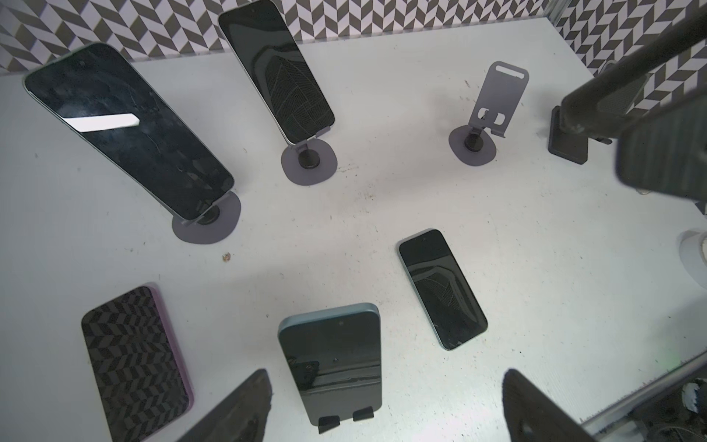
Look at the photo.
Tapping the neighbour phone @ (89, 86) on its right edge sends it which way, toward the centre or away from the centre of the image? away from the centre
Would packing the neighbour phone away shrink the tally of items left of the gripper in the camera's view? yes
